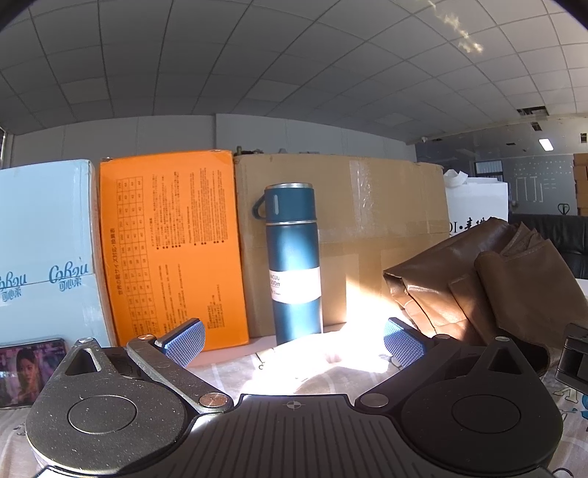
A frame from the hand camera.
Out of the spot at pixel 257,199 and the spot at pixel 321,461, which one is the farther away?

The spot at pixel 257,199.

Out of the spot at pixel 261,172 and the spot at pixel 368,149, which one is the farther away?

The spot at pixel 368,149.

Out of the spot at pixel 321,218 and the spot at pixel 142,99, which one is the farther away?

The spot at pixel 142,99.

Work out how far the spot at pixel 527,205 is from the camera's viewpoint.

406.7 centimetres.

